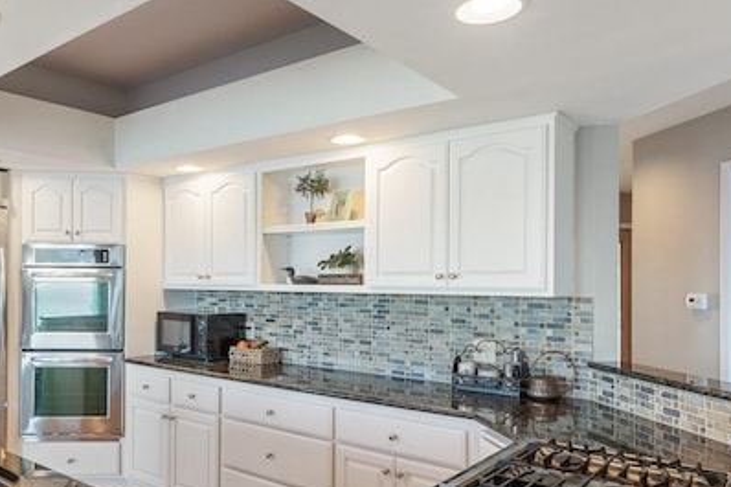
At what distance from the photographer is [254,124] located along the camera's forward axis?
2991 mm

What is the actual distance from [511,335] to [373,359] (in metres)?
0.79

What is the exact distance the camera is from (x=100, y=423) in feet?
11.8

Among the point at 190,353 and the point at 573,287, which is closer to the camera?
the point at 573,287

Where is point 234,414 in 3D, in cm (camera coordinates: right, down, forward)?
(-72, 93, 317)

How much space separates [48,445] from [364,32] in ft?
10.7

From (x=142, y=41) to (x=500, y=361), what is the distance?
8.11 ft

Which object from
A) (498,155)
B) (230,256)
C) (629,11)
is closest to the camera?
(629,11)

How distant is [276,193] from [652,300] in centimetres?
256

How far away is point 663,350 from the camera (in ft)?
13.5

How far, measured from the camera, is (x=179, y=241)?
12.7ft

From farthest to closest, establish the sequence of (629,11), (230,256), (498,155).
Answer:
(230,256) → (498,155) → (629,11)

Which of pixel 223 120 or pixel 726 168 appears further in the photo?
pixel 726 168

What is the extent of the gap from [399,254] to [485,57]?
1.21 metres

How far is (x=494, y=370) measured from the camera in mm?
2931

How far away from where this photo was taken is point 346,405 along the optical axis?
282 centimetres

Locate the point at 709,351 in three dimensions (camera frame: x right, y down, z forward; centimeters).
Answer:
(198, 64, 378)

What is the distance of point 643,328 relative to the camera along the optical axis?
14.0 ft

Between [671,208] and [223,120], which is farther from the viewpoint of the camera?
[671,208]

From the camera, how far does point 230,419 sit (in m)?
3.18

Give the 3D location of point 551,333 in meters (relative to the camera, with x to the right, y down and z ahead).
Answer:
(0.87, 0.43, 2.99)

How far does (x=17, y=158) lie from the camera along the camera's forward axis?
10.7 ft

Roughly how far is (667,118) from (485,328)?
1.69 metres
